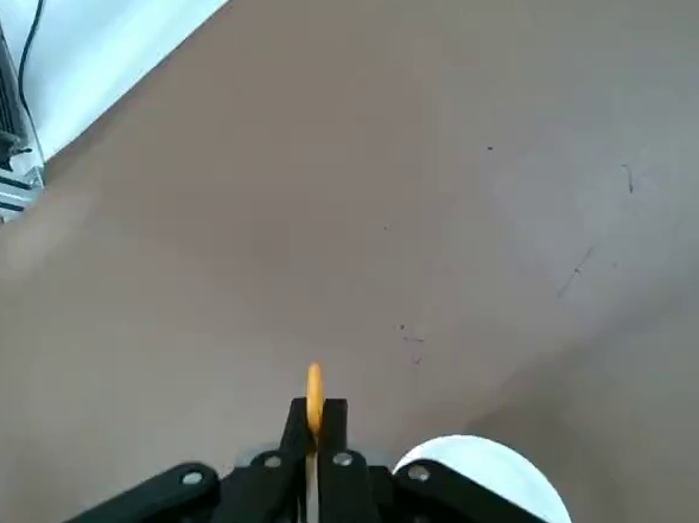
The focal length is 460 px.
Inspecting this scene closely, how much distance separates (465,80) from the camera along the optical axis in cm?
37.3

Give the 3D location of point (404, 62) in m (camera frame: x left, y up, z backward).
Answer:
(-0.047, 0.173, -0.395)

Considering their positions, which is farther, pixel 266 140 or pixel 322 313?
pixel 266 140

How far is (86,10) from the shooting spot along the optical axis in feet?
1.88

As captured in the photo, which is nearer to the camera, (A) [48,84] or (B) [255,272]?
(B) [255,272]

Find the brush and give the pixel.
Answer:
[313, 396]

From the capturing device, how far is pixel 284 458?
112 mm

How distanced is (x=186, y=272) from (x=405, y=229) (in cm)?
22.2

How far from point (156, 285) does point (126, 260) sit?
0.167 ft

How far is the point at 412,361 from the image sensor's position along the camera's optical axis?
14.15 inches

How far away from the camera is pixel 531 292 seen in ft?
1.10

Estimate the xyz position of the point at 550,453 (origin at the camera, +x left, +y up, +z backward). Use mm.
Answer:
(-138, -133, -316)

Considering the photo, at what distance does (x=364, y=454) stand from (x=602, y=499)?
0.544ft

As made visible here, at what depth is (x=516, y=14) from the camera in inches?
14.35

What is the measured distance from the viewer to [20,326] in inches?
20.78

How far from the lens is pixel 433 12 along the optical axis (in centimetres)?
39.2

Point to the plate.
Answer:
(484, 476)

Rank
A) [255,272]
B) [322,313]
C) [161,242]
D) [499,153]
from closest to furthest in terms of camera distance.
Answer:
[499,153] → [322,313] → [255,272] → [161,242]

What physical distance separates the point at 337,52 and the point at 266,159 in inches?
4.67
